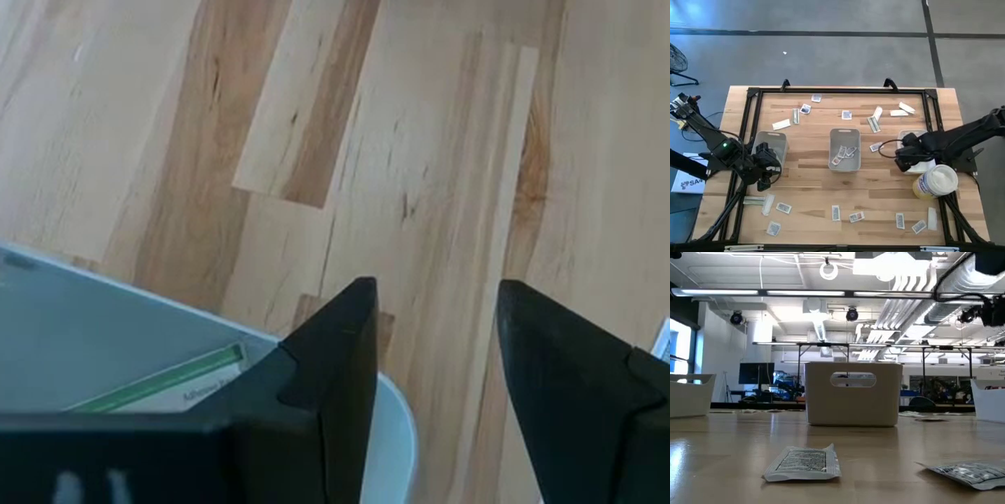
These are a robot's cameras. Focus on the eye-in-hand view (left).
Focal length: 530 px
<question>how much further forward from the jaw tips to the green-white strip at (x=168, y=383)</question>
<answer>3.4 inches</answer>
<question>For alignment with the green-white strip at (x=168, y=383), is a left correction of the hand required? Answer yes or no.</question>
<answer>Yes</answer>
